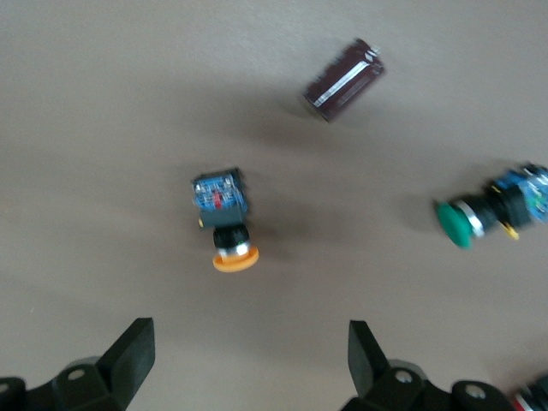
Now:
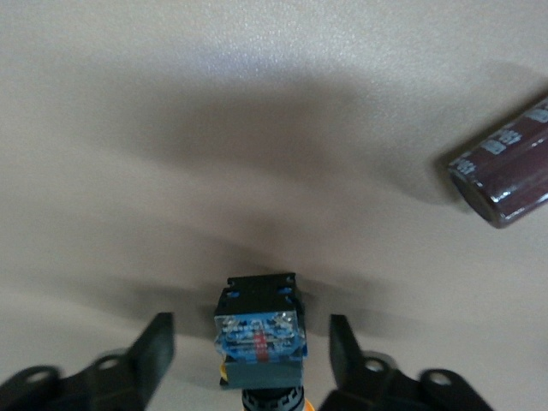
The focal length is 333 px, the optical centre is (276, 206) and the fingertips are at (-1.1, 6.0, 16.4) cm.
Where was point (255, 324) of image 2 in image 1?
[212, 187]
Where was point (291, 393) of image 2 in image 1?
[239, 228]
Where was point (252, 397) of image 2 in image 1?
[217, 233]
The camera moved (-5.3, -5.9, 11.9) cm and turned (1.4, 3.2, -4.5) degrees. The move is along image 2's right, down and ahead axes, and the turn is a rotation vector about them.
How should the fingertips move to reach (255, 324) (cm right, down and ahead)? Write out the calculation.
Same point in image 1: (212, 187)
Lens distortion: small
With the camera's turn undone = (212, 187) rotated by (-1.4, -3.2, 4.5) degrees = (194, 189)
Parallax in y = 189 - 324 = -135 px
Pixels from centre = 189 - 206 = -17 px
Depth = (focal length × move down - pixels from centre × move ahead) / parallax = (333 × (-5.9) - (-17) × 11.9) / (-135) = (-1964.7 - (-202.3)) / (-135) = -1762.4 / (-135) = 13.1 cm
Right of the camera = (x - centre x) × depth / focal length = (255 - 276) × 13.1 / 333 = -0.8 cm
Down from the camera = (y - centre y) × depth / focal length = (324 - 206) × 13.1 / 333 = 4.6 cm
Offset = (right, down, depth) - fingertips = (-0.8, 4.6, 13.1) - (-1.1, 6.0, 16.4) = (0.3, -1.4, -3.3) cm
Between the fingers? maybe
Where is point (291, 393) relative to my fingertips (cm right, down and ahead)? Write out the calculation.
Same point in image 1: (239, 228)
Lens distortion: small
With the camera's turn undone = (239, 228) rotated by (-1.4, -3.2, 4.5) degrees = (218, 233)
Parallax in y = 233 - 393 = -160 px
Pixels from centre = 233 - 206 = 27 px
Depth = (focal length × move down - pixels from centre × move ahead) / parallax = (333 × (-5.9) - 27 × 11.9) / (-160) = (-1964.7 - 321.3) / (-160) = -2286 / (-160) = 14.3 cm
Right of the camera = (x - centre x) × depth / focal length = (291 - 276) × 14.3 / 333 = 0.6 cm
Down from the camera = (y - centre y) × depth / focal length = (393 - 206) × 14.3 / 333 = 8.0 cm
Offset = (right, down, depth) - fingertips = (0.6, 8.0, 14.3) - (-1.1, 6.0, 16.4) = (1.7, 2.0, -2.1) cm
Between the fingers? no
